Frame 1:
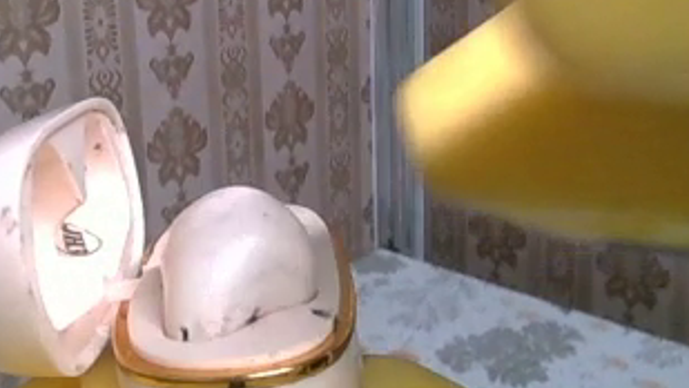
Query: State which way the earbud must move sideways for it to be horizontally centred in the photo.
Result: Right.
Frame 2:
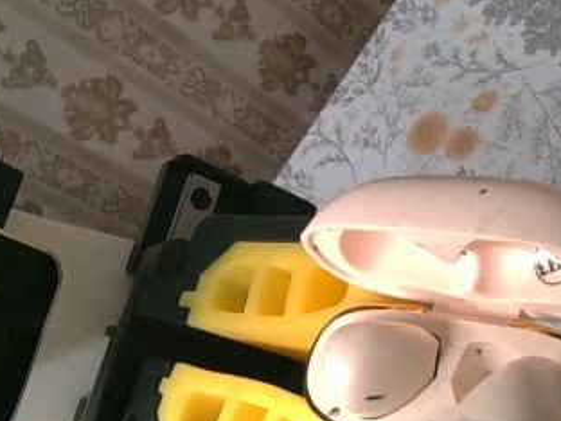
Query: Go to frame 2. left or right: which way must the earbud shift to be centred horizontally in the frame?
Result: Left.
